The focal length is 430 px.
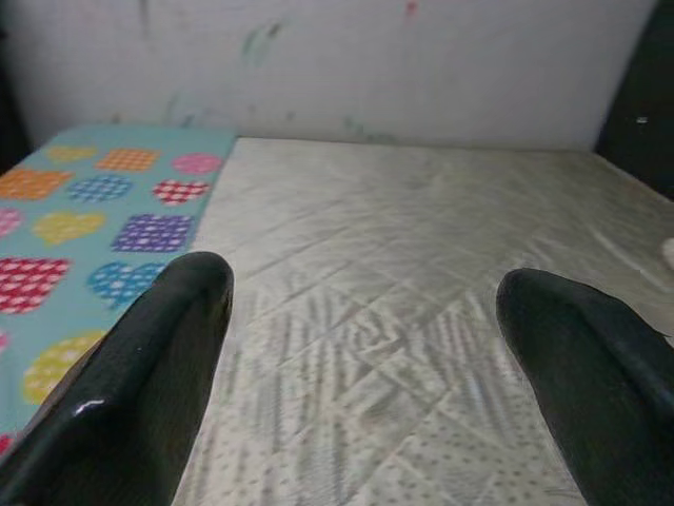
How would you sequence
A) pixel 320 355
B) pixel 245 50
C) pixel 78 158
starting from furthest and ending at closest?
1. pixel 245 50
2. pixel 78 158
3. pixel 320 355

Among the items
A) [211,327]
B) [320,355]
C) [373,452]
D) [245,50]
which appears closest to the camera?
[211,327]

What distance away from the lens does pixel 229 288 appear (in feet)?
0.326

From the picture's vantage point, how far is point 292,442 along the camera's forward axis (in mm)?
507

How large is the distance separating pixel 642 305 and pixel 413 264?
0.435m

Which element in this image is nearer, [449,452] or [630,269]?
[449,452]

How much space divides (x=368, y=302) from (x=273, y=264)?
0.642ft

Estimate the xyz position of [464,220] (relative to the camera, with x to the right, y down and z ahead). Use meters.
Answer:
(0.289, -0.079, 1.007)

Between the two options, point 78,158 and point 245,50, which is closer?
point 78,158

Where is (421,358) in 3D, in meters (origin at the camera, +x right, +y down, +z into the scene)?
(0.118, 0.155, 0.635)

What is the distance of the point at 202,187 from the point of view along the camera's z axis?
3.340ft

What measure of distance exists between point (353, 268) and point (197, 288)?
0.727 meters

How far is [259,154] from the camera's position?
1222mm

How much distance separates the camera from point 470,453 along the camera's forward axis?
1.687 ft

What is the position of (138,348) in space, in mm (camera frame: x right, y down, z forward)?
(-31, 14, 64)

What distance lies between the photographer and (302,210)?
97.7 cm

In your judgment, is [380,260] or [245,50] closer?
[380,260]

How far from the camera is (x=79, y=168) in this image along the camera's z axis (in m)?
1.024

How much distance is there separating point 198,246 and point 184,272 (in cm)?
77.3

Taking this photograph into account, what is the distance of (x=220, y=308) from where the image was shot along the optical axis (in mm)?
93

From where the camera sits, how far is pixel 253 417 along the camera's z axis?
1.738ft

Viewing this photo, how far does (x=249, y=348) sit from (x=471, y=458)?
32.8cm

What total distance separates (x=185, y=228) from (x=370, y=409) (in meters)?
0.538
